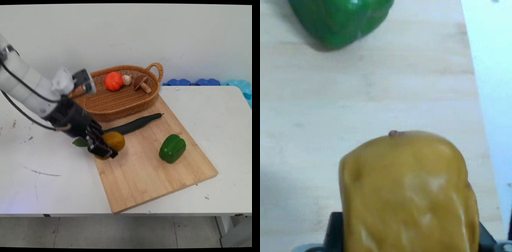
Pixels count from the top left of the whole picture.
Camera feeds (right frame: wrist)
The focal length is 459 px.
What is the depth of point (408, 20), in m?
0.379
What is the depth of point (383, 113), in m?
0.350
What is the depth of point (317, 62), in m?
0.349
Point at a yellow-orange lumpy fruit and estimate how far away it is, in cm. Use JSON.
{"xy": [410, 216], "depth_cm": 15.4}
